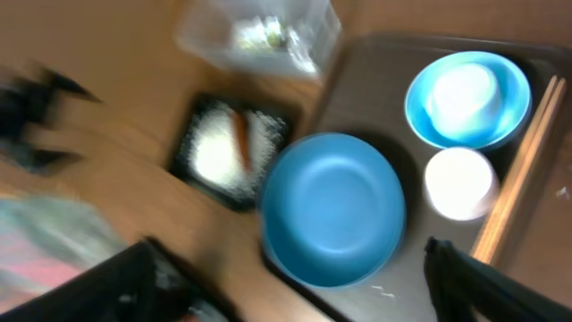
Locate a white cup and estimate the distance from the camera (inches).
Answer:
(458, 182), 10.7 in
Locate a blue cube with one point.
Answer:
not in the image
